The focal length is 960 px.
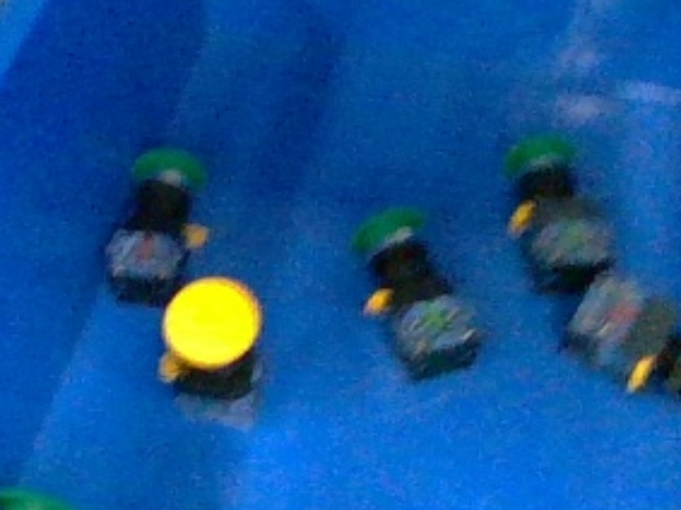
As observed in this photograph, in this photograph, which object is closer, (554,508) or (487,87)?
(554,508)

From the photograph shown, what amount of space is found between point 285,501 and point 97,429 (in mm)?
89

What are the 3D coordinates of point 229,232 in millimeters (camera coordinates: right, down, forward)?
(-58, -12, 500)

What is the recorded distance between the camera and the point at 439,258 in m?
0.50

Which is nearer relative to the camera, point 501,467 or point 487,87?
point 501,467

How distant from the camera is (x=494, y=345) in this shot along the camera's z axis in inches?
18.33

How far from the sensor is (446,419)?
44.1 centimetres

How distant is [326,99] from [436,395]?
7.92 inches

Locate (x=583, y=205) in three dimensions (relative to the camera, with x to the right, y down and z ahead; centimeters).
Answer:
(11.8, -2.5, 49.5)

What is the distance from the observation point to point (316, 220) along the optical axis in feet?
1.67

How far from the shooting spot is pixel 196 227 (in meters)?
0.49

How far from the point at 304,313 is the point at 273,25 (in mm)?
207

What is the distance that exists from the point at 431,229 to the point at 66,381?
0.20 m

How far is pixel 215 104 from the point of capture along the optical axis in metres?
0.56

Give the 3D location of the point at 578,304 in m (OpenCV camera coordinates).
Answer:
(0.112, 0.023, 0.481)

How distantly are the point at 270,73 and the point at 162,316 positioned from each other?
0.613ft

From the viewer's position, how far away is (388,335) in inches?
18.29

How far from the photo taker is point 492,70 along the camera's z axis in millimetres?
587

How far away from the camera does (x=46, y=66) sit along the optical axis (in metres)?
0.37

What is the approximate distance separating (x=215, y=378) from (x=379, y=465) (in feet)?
0.27
